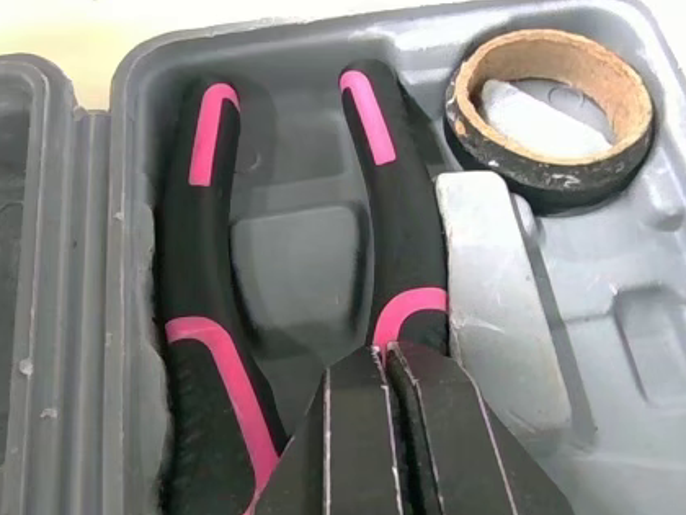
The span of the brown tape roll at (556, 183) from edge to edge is 3.8 cm.
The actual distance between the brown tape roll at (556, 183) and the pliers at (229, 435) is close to 7.3 cm.
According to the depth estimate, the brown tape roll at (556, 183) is 11.5 cm from the camera.
